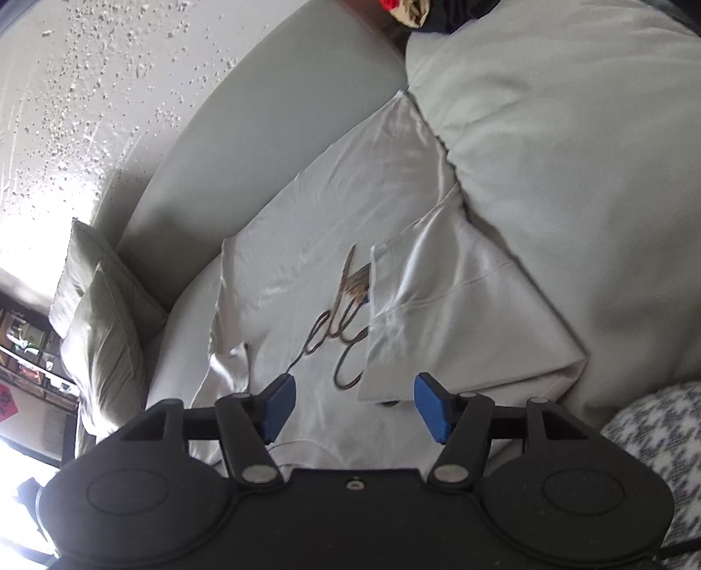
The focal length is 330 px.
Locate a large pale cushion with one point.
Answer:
(569, 153)

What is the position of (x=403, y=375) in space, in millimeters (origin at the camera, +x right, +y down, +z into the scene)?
(30, 47, 208)

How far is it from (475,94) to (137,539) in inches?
13.72

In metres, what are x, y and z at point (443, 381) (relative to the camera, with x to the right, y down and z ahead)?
(0.052, 0.048, 0.190)

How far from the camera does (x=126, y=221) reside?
0.83 m

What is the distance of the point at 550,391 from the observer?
0.15 m

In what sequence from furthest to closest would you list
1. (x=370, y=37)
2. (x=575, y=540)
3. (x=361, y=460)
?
(x=370, y=37) → (x=361, y=460) → (x=575, y=540)

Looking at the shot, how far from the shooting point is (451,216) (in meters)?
0.26

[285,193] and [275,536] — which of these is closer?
[275,536]

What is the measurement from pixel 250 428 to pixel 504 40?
1.164ft

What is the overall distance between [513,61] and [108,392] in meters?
1.02

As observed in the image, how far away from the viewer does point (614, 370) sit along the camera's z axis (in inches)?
4.83

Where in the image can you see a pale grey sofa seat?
(184, 364)

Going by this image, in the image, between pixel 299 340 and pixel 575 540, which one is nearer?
pixel 575 540

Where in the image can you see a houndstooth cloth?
[657,438]

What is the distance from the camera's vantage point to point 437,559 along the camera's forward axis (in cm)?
3.6

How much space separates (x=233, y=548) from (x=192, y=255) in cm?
81.5

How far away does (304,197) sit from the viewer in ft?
1.56

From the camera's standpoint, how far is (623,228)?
0.12 m

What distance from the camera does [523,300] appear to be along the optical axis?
0.18 meters
